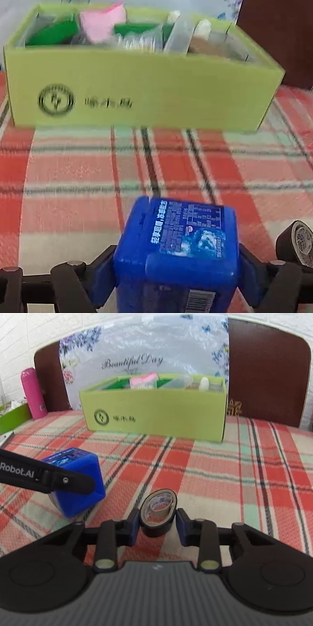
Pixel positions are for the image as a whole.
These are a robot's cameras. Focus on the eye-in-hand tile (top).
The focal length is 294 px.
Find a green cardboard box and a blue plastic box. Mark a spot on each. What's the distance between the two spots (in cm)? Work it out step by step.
Green cardboard box: pixel (141, 96), depth ≈ 27.5 cm
Blue plastic box: pixel (180, 259), depth ≈ 11.9 cm
Difference in the image plane ≈ 11.8 cm
Depth difference = 27.5 − 11.9 = 15.6 cm
Straight-line distance = √(difference in the image plane² + depth difference²) = √(11.8² + 15.6²) = 19.6 cm
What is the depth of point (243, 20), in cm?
39.4
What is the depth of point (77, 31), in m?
0.28
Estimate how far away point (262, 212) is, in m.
0.27
